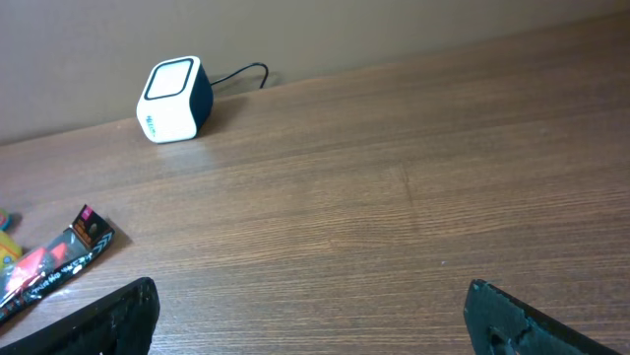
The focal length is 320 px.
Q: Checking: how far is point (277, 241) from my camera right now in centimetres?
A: 29.0cm
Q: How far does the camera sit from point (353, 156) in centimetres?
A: 36.4cm
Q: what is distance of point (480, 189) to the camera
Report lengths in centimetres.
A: 28.5cm
